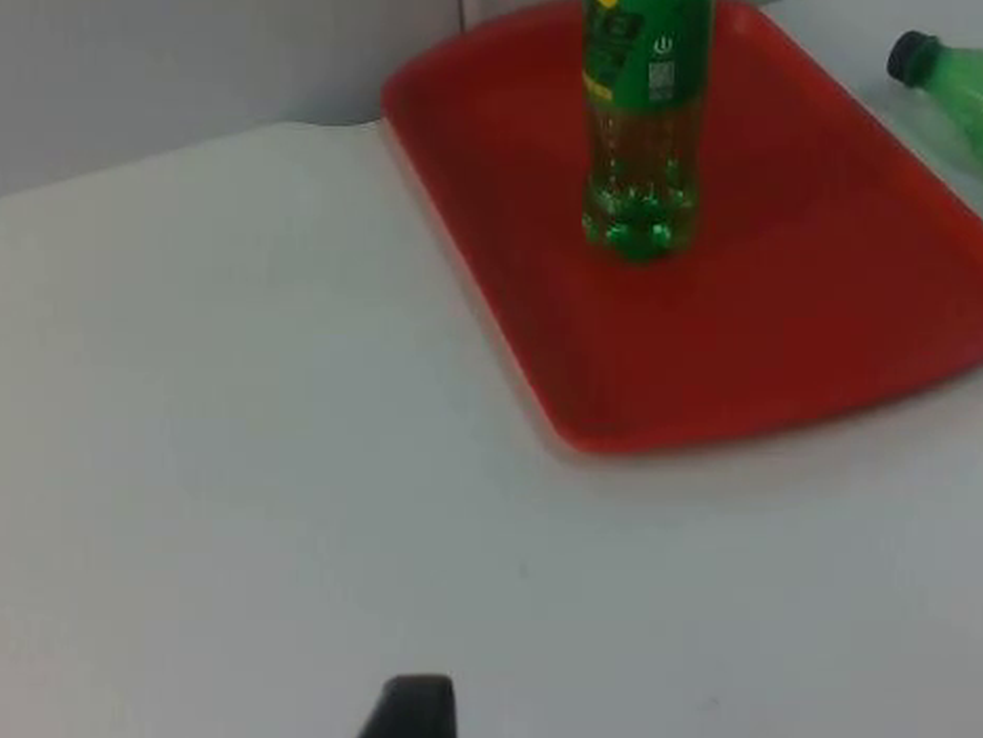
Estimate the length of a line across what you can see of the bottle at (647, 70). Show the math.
Physical size ≈ 5.7 cm
Edge pixels: (584, 70), (706, 70)
Size in pixels = 706 − 584 = 122 px
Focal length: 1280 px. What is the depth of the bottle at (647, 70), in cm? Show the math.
Distance from the camera = focal length × physical size ÷ size in pixels = 1280 × 5.7 ÷ 122 = 59.8 cm
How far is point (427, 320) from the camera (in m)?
0.66
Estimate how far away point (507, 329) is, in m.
0.63
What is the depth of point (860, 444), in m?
0.58
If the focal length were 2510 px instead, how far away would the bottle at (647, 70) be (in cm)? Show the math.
Distance from the camera = focal length × physical size ÷ size in pixels = 2510 × 5.7 ÷ 122 = 117.3 cm
